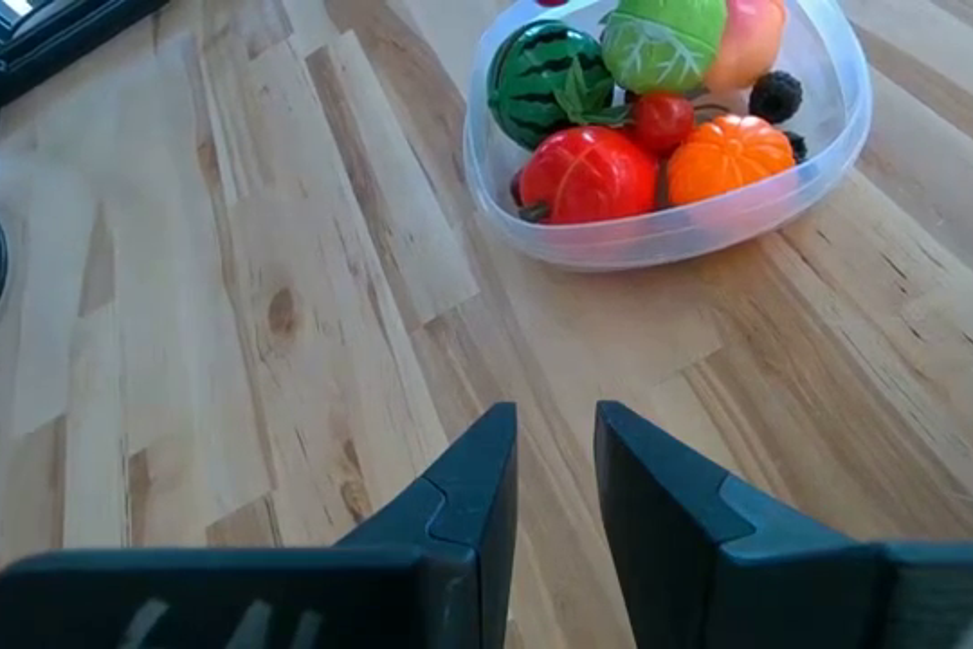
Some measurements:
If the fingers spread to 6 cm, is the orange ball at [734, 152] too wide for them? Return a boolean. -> False
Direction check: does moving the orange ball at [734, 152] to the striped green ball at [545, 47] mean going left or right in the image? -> Left
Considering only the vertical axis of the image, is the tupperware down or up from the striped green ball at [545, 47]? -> Down
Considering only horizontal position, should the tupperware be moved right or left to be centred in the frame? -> Left
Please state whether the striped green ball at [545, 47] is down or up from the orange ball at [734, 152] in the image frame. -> Up
